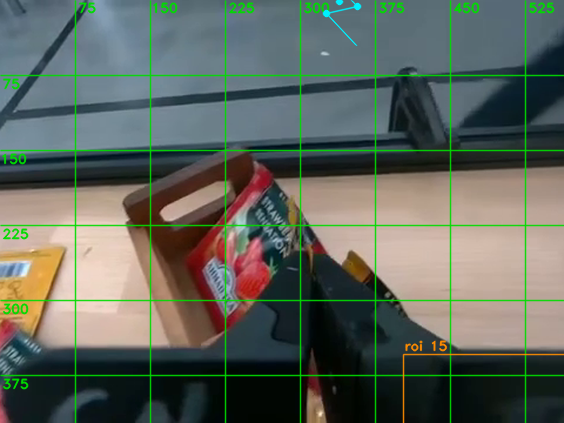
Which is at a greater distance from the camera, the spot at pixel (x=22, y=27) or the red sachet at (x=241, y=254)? the spot at pixel (x=22, y=27)
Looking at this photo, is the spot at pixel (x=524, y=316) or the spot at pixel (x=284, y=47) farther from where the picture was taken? the spot at pixel (x=284, y=47)
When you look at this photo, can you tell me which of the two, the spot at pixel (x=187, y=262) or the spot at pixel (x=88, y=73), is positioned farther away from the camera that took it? the spot at pixel (x=88, y=73)
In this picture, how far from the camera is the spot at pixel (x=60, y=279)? about 9.4 inches
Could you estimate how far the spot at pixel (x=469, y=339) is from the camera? about 7.4 inches
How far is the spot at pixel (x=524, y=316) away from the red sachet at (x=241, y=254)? about 5.7 inches
